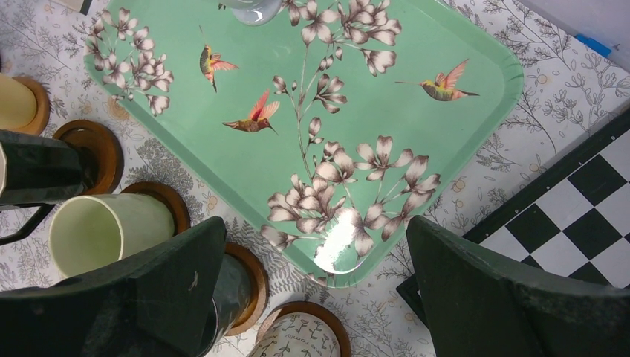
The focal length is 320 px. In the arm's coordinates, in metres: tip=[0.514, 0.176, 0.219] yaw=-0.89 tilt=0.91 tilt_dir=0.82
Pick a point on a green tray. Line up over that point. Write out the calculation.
Green tray: pixel (329, 182)
Spot straight below the gripper: (353, 202)
Error right in the image ≈ -0.026 m
Error up in the image ≈ 0.022 m
Image right, in the arm's axes = (cos(yaw), sin(yaw)) = (cos(-0.89), sin(-0.89)) = (0.629, -0.777)
Image up, in the arm's axes = (-sin(yaw), cos(yaw)) = (0.777, 0.629)
Move = error right * image right + error up * image up = -0.026 * (0.629, -0.777) + 0.022 * (0.777, 0.629) = (0.001, 0.034) m
Target = tip + move = (0.514, 0.176) + (0.001, 0.034) = (0.515, 0.210) m
Distance to move = sqrt(0.001^2 + 0.034^2) = 0.034 m
Lined up before the move (within 0.02 m)? 0.034 >= 0.02, so no
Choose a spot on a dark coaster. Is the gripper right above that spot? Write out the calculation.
Dark coaster: pixel (300, 306)
Spot straight below the gripper: (353, 202)
Error right in the image ≈ -0.059 m
Error up in the image ≈ -0.118 m
Image right, in the arm's axes = (cos(yaw), sin(yaw)) = (cos(-0.89), sin(-0.89)) = (0.629, -0.777)
Image up, in the arm's axes = (-sin(yaw), cos(yaw)) = (0.777, 0.629)
Move = error right * image right + error up * image up = -0.059 * (0.629, -0.777) + (-0.118) * (0.777, 0.629) = (-0.129, -0.028) m
Target = tip + move = (0.514, 0.176) + (-0.129, -0.028) = (0.385, 0.148) m
Distance to move = sqrt((-0.129)^2 + (-0.028)^2) = 0.132 m
Lined up (within 0.02 m)? 0.132 >= 0.02, so no
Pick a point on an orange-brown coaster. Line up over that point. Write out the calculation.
Orange-brown coaster: pixel (237, 251)
Spot straight below the gripper: (353, 202)
Error right in the image ≈ -0.135 m
Error up in the image ≈ -0.057 m
Image right, in the arm's axes = (cos(yaw), sin(yaw)) = (cos(-0.89), sin(-0.89)) = (0.629, -0.777)
Image up, in the arm's axes = (-sin(yaw), cos(yaw)) = (0.777, 0.629)
Move = error right * image right + error up * image up = -0.135 * (0.629, -0.777) + (-0.057) * (0.777, 0.629) = (-0.129, 0.069) m
Target = tip + move = (0.514, 0.176) + (-0.129, 0.069) = (0.385, 0.245) m
Distance to move = sqrt((-0.129)^2 + 0.069^2) = 0.146 m
Lined up before the move (within 0.02 m)? 0.146 >= 0.02, so no
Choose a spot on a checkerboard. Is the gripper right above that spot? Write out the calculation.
Checkerboard: pixel (559, 230)
Spot straight below the gripper: (353, 202)
Error right in the image ≈ 0.196 m
Error up in the image ≈ -0.025 m
Image right, in the arm's axes = (cos(yaw), sin(yaw)) = (cos(-0.89), sin(-0.89)) = (0.629, -0.777)
Image up, in the arm's axes = (-sin(yaw), cos(yaw)) = (0.777, 0.629)
Move = error right * image right + error up * image up = 0.196 * (0.629, -0.777) + (-0.025) * (0.777, 0.629) = (0.104, -0.168) m
Target = tip + move = (0.514, 0.176) + (0.104, -0.168) = (0.618, 0.008) m
Distance to move = sqrt(0.104^2 + (-0.168)^2) = 0.198 m
Lined up (within 0.02 m)? 0.198 >= 0.02, so no
